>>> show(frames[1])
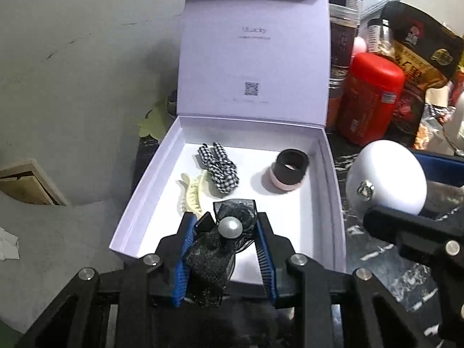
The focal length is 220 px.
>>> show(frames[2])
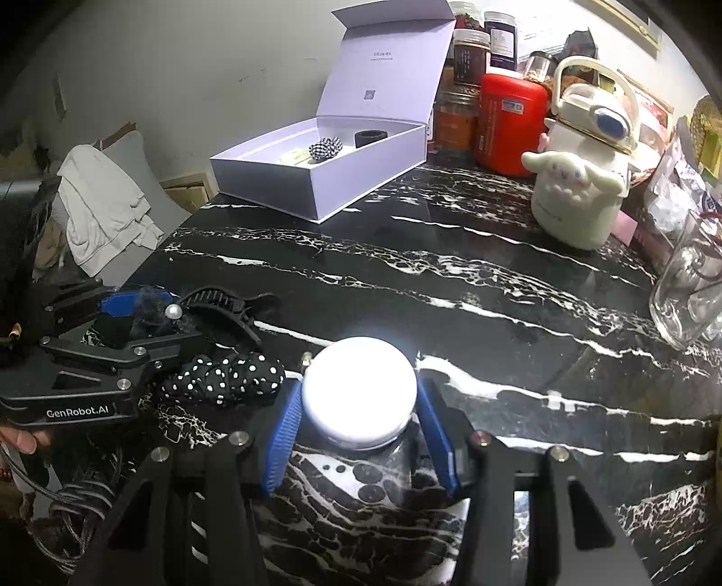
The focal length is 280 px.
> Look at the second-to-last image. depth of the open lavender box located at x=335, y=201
218 mm
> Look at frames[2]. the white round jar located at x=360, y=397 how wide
47 mm
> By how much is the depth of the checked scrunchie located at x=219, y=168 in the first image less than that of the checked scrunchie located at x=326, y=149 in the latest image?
60 mm
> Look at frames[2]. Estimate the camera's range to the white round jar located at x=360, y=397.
107 mm
